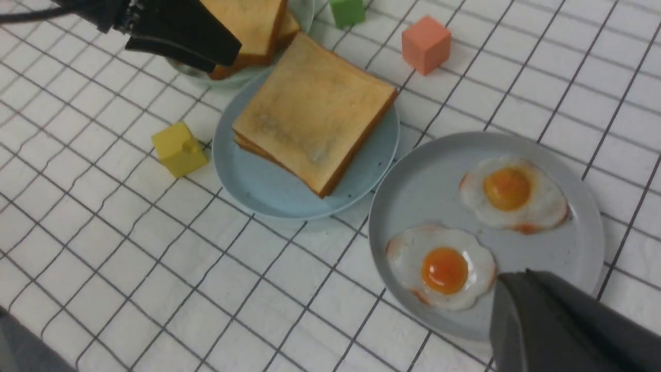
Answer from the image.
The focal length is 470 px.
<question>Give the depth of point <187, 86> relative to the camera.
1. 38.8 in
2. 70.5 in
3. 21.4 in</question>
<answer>3.</answer>
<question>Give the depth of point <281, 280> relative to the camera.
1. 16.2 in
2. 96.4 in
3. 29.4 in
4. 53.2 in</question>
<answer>1.</answer>
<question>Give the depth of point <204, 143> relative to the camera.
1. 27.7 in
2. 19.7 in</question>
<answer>2.</answer>
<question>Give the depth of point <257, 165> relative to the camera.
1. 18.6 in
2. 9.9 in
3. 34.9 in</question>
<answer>1.</answer>
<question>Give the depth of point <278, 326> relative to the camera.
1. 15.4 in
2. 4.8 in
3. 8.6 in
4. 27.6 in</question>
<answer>1.</answer>
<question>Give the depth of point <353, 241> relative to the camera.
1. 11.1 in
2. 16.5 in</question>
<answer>2.</answer>
